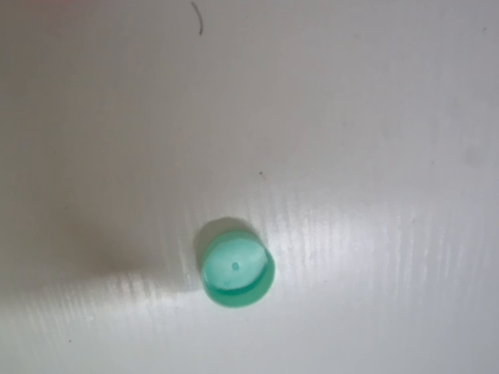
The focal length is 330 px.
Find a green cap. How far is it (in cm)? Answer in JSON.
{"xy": [238, 269], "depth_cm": 12.3}
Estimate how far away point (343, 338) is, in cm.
14.3
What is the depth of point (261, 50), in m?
0.099
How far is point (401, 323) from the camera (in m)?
0.143
